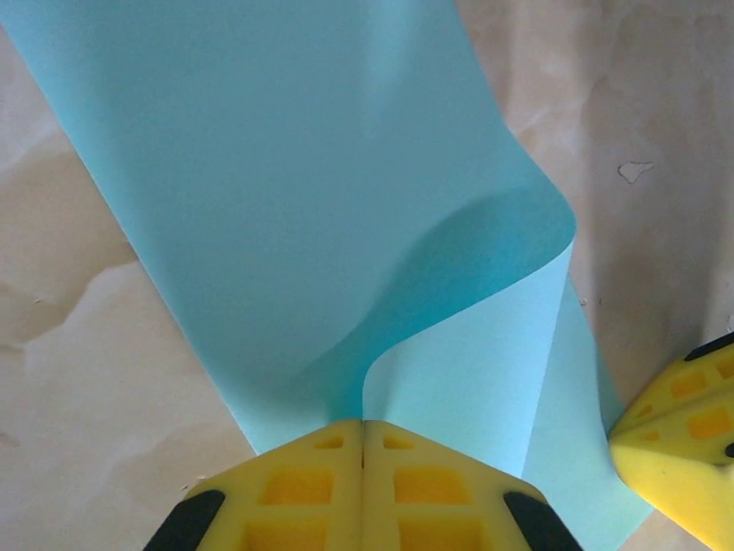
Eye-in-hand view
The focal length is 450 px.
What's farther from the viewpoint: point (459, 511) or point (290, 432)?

point (290, 432)

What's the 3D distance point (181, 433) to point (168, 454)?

0.5 centimeters

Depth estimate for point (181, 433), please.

9.0 centimeters

